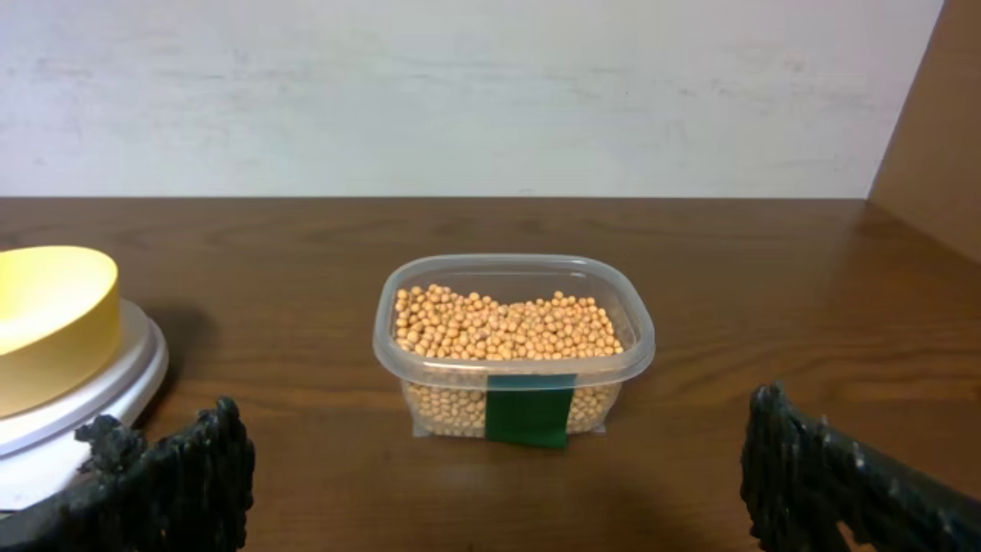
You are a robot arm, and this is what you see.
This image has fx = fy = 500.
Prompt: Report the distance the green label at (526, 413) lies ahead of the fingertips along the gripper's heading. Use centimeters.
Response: 14

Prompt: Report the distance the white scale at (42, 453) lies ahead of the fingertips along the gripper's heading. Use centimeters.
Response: 12

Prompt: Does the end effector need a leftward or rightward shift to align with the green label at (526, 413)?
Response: right

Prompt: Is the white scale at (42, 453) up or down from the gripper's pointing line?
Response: down

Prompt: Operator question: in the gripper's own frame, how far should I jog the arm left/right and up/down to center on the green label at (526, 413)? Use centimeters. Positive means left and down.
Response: [-2, +11]

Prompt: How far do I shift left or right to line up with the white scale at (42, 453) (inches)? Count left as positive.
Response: +9

